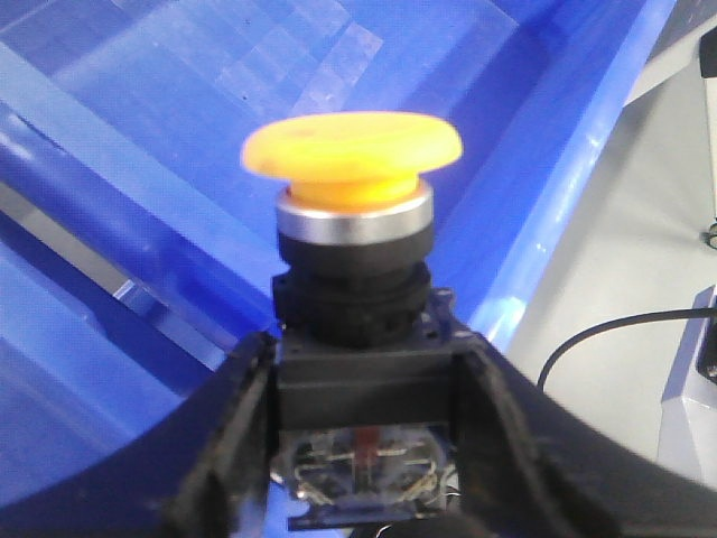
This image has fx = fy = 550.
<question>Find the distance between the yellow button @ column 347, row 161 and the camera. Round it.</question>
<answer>About 9 centimetres</answer>
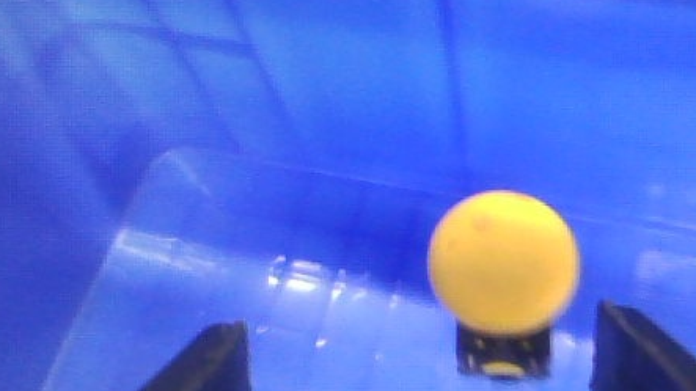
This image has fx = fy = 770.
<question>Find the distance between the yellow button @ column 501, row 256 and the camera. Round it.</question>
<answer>About 20 centimetres</answer>
